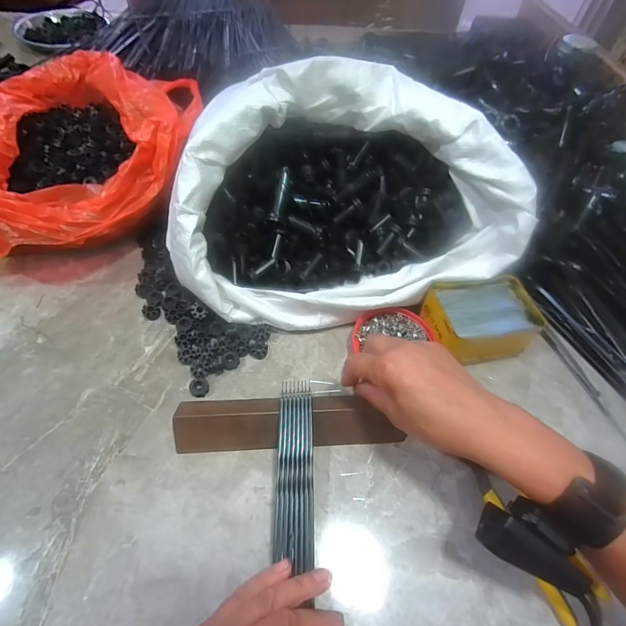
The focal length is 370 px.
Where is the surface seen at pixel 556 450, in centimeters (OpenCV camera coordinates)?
(16.7, 9.4, 25.6)

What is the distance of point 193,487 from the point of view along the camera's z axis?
0.338 m

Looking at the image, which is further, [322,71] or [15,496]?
[322,71]

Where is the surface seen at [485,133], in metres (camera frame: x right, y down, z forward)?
(0.174, -0.182, 0.379)

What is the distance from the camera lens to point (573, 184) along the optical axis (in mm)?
540

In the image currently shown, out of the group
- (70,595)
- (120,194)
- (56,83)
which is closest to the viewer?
(70,595)

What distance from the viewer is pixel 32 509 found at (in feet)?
1.047

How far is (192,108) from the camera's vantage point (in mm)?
487

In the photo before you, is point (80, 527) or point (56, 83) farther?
point (56, 83)

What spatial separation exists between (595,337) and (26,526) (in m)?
0.604

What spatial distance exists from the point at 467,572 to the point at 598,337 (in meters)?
0.306

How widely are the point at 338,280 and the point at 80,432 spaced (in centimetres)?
30.1

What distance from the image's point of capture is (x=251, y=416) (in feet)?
1.165

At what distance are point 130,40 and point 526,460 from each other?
88.3cm

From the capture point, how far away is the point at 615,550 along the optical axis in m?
0.234

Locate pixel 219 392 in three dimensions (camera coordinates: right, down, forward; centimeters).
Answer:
(-9.7, 8.3, 38.9)

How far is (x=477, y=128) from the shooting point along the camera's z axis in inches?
14.96

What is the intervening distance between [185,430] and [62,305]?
230 millimetres

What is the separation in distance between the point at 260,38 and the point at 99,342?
2.326ft

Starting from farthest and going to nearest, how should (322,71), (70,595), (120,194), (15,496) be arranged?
1. (120,194)
2. (322,71)
3. (15,496)
4. (70,595)

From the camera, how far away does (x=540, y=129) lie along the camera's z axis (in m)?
0.529

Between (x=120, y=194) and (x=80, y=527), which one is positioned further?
(x=120, y=194)

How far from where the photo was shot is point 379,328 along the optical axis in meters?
0.431
